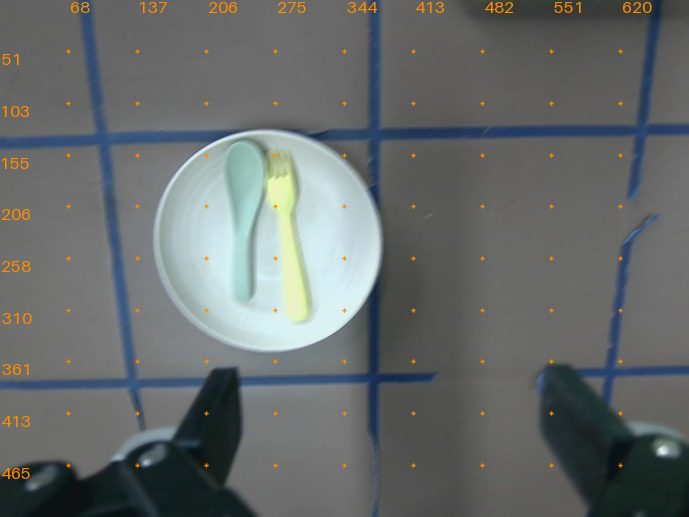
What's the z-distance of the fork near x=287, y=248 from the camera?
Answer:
~45.5 centimeters
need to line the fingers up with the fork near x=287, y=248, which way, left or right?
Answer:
left
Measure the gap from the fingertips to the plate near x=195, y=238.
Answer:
~33.8 centimeters
